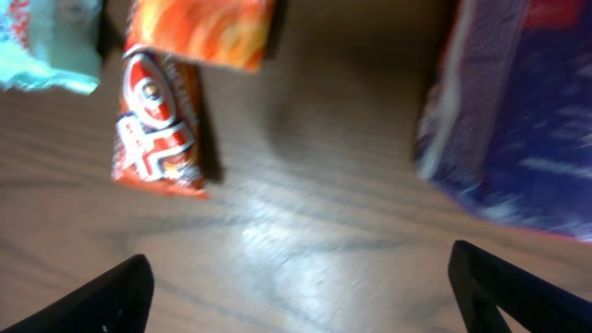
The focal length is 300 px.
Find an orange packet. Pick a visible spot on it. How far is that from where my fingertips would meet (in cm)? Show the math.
Where the fingertips would meet: at (292, 275), depth ≈ 9.5 cm
Orange packet: at (213, 31), depth ≈ 12.0 cm
Ahead = object depth - fingertip depth = 12.0 - 9.5 = 2.5 cm
Right of the fingertips ≈ -3.2 cm
Down from the fingertips ≈ -8.8 cm
Straight-line distance = √(ahead² + right² + down²) = √(2.5² + (-3.2)² + (-8.8)²) = 9.7 cm
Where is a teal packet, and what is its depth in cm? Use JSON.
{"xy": [50, 58], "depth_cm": 13.0}
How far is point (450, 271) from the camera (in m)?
0.096
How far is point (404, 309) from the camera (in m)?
0.176
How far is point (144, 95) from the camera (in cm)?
13.5
